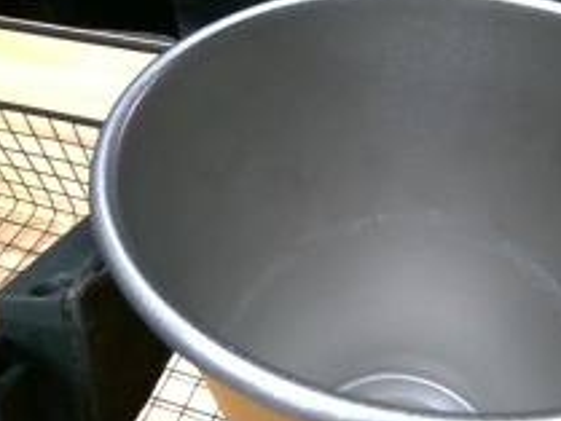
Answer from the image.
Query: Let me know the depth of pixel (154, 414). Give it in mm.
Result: Maybe 243 mm.
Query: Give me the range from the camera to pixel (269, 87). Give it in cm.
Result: I'd say 9.7 cm.
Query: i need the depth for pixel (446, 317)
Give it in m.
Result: Roughly 0.135 m.
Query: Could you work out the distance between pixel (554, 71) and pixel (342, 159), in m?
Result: My estimate is 0.042 m.
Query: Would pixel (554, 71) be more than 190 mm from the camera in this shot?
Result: No.
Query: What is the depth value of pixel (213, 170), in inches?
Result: Depth: 3.7 in.
